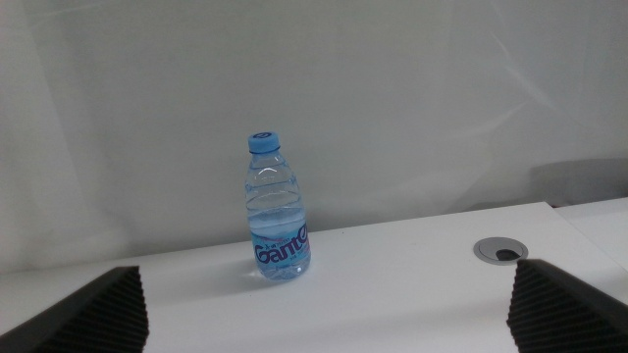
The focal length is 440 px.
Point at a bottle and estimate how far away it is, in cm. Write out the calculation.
Position in the image: (276, 210)
Edges: (264, 133), (285, 279)
Size in pixels = √((285 - 264)² + (279 - 133)²) = 148 px
True size ≈ 16.8 cm
Distance from the camera = focal length × true size / size in pixels = 440 × 16.8 / 148 = 49.9 cm
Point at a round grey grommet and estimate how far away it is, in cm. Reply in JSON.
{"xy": [502, 251], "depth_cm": 50.3}
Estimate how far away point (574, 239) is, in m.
0.511
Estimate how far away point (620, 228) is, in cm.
53.3
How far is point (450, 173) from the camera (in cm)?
62.9
